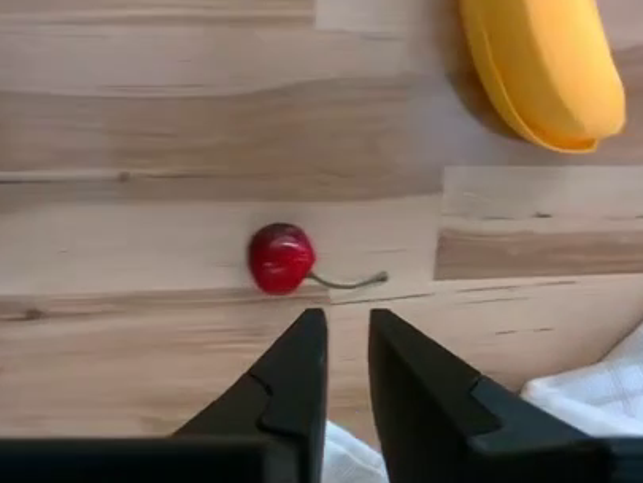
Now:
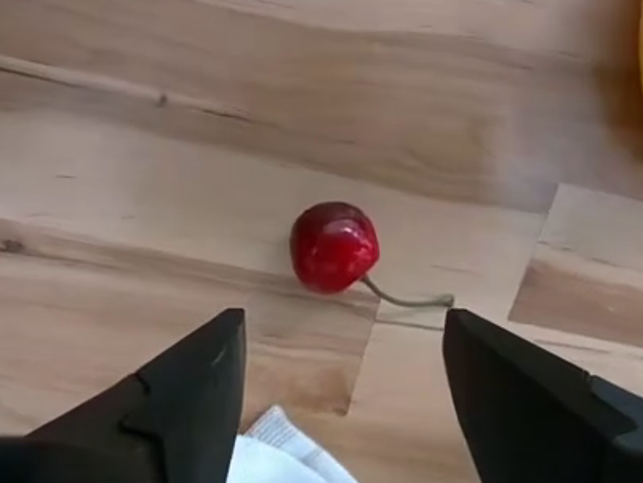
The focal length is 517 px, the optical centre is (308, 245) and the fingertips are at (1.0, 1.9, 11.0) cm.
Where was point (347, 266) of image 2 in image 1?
[295, 270]
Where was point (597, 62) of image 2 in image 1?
[448, 71]
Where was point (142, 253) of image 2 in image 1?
[134, 295]
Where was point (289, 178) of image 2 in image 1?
[236, 212]
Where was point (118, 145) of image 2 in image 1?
[98, 218]
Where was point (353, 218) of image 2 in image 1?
[289, 234]
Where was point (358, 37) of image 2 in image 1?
[260, 95]
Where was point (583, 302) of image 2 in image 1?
[490, 252]
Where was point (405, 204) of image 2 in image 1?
[333, 211]
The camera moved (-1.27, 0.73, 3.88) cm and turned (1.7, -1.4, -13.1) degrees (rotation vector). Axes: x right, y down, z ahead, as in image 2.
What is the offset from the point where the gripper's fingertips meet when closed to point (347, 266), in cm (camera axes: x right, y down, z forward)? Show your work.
Same point in image 1: (295, 270)
Lens distortion: small
With the camera's turn undone = (295, 270) rotated by (-1.7, 1.4, 13.1) degrees = (300, 283)
Shift in x = 300 - 347 = -47 px
Pixels from centre = 300 - 308 = -8 px
Depth = (focal length * move right - pixels from centre * move ahead) / shift = (517 * (-1.27) - (-8) * 3.88) / (-47) = (-656.59 - (-31.04)) / (-47) = -625.55 / (-47) = 13.3 cm
Right of the camera = (x - centre x) * depth / focal length = (347 - 308) * 13.3 / 517 = 1.0 cm
Down from the camera = (y - centre y) * depth / focal length = (266 - 245) * 13.3 / 517 = 0.5 cm
From the fingertips = (right, down, depth) - fingertips = (1.0, 0.5, 13.3) - (1.0, 1.9, 11.0) = (0.0, -1.4, 2.3) cm
Would closing now pinch that exact spot? no
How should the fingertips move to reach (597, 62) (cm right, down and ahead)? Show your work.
Same point in image 1: (448, 71)
Lens distortion: small
With the camera's turn undone = (448, 71) rotated by (-1.7, 1.4, 13.1) degrees = (494, 124)
Shift in x = 494 - 597 = -103 px
Pixels from centre = 494 - 308 = 186 px
Depth = (focal length * move right - pixels from centre * move ahead) / shift = (517 * (-1.27) - 186 * 3.88) / (-103) = (-656.59 - 721.68) / (-103) = -1378.27 / (-103) = 13.4 cm
Right of the camera = (x - centre x) * depth / focal length = (597 - 308) * 13.4 / 517 = 7.5 cm
Down from the camera = (y - centre y) * depth / focal length = (62 - 245) * 13.4 / 517 = -4.7 cm
From the fingertips = (right, down, depth) - fingertips = (7.5, -4.7, 13.4) - (1.0, 1.9, 11.0) = (6.5, -6.6, 2.4) cm
Would closing now pinch that exact spot? no
